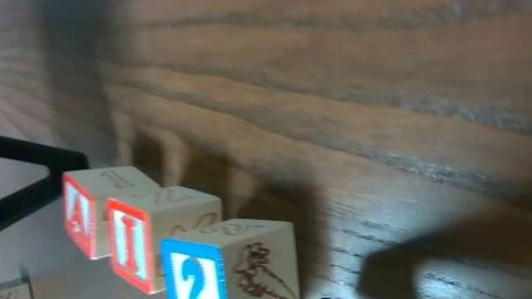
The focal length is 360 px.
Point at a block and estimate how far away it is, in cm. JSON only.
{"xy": [230, 262], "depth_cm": 9.5}
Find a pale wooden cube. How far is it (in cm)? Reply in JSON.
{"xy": [93, 185], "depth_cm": 14.6}
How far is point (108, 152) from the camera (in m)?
0.19
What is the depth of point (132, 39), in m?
0.16
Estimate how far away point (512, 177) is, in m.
0.07
